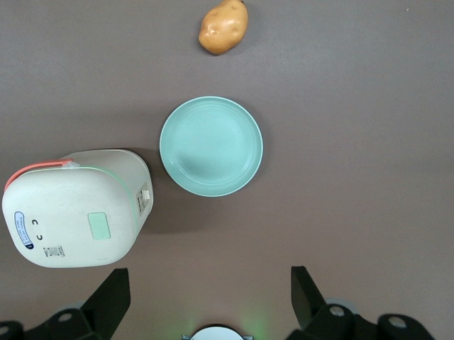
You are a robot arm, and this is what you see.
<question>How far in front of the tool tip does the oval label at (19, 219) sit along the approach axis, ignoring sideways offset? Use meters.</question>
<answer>0.235 m</answer>
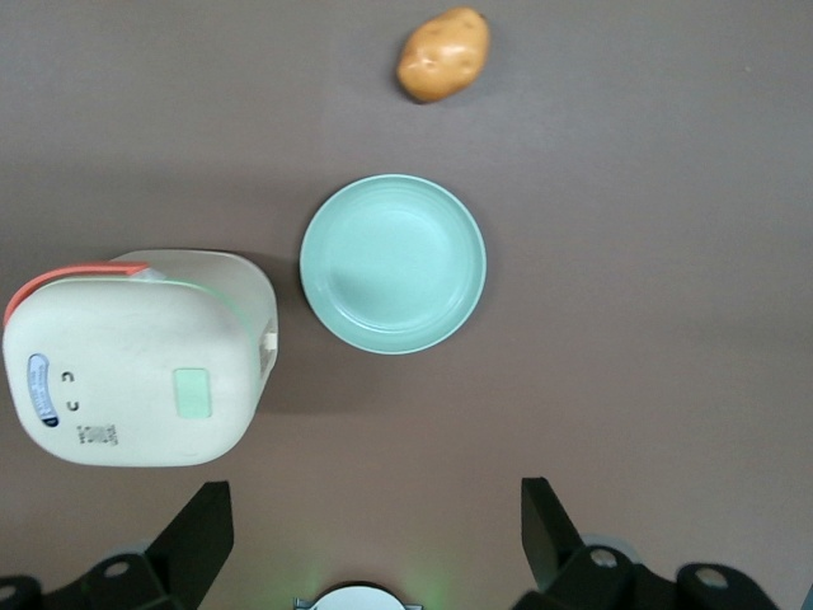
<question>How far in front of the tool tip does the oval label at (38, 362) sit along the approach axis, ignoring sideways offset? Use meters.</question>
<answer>0.214 m</answer>
